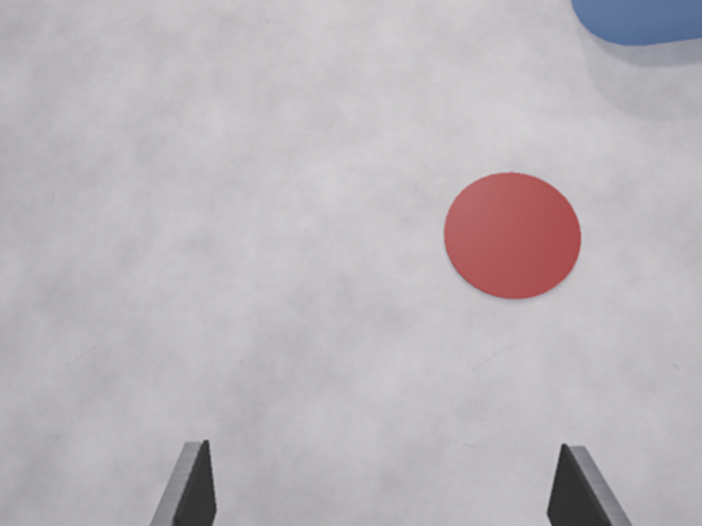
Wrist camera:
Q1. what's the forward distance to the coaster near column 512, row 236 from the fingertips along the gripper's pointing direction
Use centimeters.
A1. 24.6 cm in the pointing direction.

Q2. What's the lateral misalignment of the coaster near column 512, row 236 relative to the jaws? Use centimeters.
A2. Approximately 10.8 cm right.

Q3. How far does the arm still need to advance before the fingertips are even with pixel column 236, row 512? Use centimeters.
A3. 14.8 cm in the pointing direction.

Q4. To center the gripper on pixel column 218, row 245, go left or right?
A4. Left, that's it.

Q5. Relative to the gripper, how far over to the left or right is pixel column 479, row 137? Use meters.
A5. 0.091 m right, more or less.

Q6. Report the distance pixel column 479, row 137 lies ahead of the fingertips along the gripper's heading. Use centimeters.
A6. Close to 30.1 cm.

